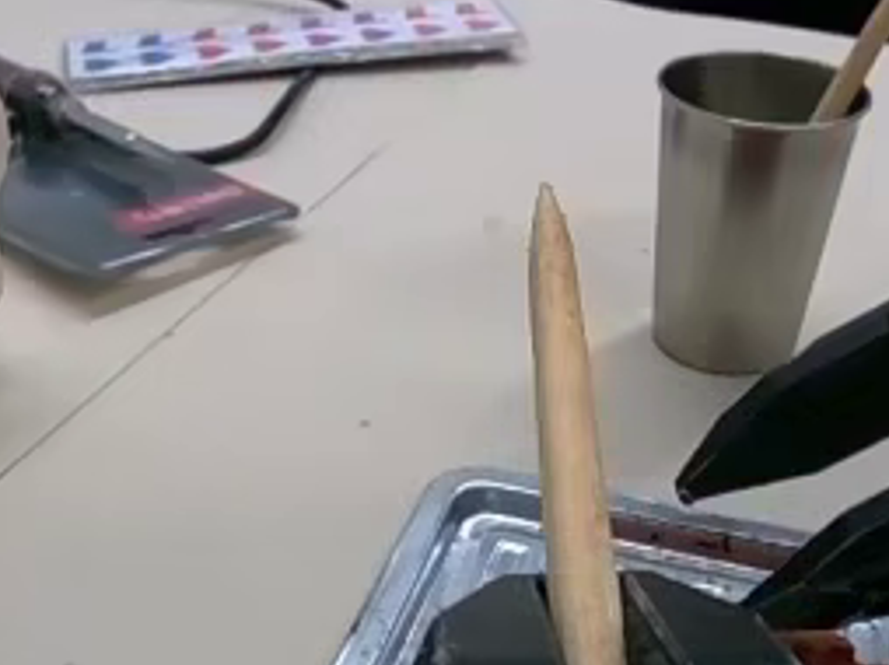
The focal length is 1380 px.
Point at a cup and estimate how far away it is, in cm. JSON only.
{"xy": [750, 173], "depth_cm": 41.6}
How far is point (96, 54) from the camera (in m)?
0.646
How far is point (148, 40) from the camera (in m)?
0.664
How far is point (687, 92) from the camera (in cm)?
45.7
